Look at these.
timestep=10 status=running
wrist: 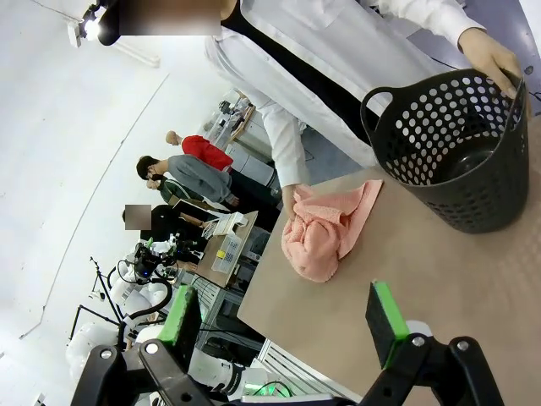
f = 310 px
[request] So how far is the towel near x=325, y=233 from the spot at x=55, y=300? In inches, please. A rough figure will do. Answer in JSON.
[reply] {"estimate_in": 163}
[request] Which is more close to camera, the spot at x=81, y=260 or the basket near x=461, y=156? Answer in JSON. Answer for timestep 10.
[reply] {"estimate": "basket near x=461, y=156"}
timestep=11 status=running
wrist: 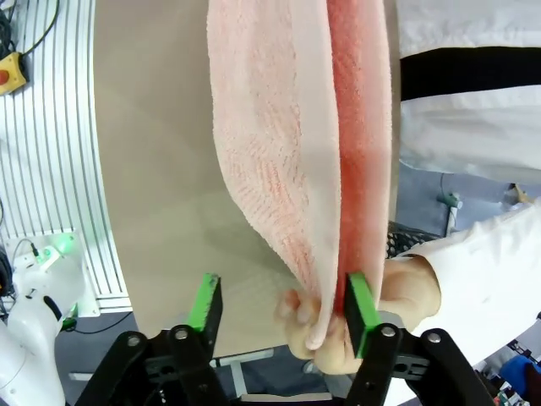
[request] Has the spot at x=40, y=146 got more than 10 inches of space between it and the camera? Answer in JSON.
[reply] {"estimate": true}
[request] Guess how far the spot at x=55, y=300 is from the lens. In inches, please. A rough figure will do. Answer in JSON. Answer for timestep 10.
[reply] {"estimate_in": 130}
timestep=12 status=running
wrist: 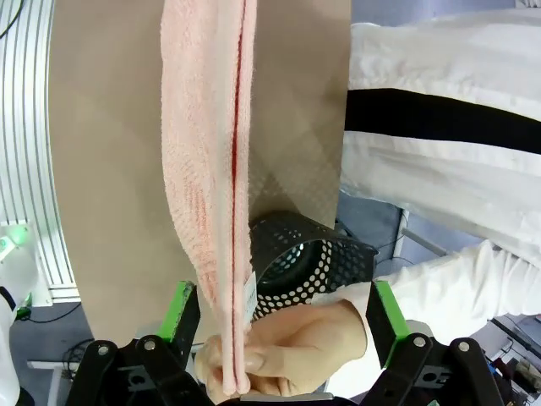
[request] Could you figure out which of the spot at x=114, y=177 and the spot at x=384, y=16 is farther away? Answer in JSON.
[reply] {"estimate": "spot at x=384, y=16"}
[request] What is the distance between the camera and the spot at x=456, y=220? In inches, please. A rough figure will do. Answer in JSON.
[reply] {"estimate_in": 19}
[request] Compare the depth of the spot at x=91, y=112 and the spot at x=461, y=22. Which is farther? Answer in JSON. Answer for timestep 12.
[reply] {"estimate": "spot at x=91, y=112"}
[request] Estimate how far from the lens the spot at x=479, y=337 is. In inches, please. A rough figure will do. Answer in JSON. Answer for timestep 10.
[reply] {"estimate_in": 15}
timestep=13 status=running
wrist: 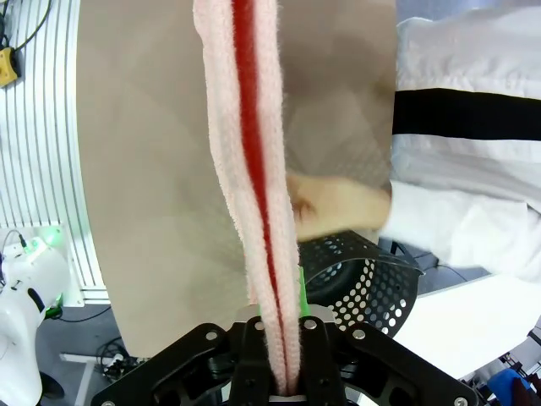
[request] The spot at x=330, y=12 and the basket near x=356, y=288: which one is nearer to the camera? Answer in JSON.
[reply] {"estimate": "spot at x=330, y=12"}
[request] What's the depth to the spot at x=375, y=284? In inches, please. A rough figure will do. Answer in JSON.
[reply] {"estimate_in": 23}
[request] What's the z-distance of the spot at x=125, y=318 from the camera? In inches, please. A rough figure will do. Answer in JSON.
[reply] {"estimate_in": 23}
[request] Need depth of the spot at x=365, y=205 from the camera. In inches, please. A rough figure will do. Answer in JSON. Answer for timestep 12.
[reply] {"estimate_in": 74}
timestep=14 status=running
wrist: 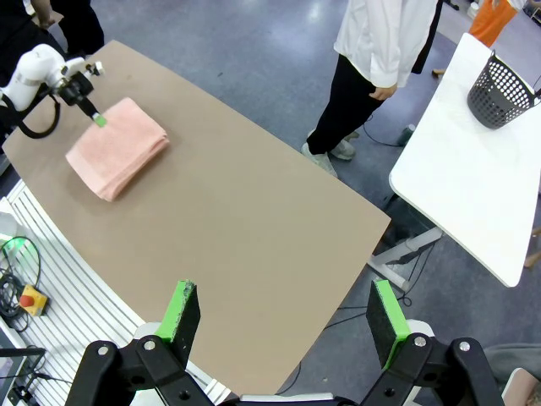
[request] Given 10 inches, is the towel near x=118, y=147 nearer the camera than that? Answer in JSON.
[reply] {"estimate": false}
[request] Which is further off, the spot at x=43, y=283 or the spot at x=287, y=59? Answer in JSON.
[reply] {"estimate": "spot at x=287, y=59"}
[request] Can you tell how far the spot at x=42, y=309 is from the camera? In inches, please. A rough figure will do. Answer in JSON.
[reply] {"estimate_in": 29}
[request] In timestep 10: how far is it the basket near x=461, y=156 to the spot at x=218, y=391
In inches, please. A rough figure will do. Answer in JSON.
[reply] {"estimate_in": 41}
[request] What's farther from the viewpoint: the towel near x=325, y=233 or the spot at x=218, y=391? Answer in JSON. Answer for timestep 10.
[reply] {"estimate": "spot at x=218, y=391"}
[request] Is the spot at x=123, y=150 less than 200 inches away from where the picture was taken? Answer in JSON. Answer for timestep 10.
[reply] {"estimate": true}
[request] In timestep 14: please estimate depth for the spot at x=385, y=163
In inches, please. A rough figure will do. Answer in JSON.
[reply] {"estimate_in": 75}
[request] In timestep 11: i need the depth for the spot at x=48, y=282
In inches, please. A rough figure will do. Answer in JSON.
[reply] {"estimate_in": 21}
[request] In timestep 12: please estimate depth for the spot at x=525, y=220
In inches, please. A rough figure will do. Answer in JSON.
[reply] {"estimate_in": 14}
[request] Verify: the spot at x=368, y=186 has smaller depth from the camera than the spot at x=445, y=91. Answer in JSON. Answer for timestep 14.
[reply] {"estimate": false}
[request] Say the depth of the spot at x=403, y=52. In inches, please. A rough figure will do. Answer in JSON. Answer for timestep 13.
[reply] {"estimate_in": 20}
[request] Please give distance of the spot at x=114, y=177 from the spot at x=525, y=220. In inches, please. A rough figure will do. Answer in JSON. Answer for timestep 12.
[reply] {"estimate_in": 27}
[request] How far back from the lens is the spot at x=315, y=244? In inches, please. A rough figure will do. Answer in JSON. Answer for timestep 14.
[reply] {"estimate_in": 30}
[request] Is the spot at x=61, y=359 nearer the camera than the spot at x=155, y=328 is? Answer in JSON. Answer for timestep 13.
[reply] {"estimate": false}
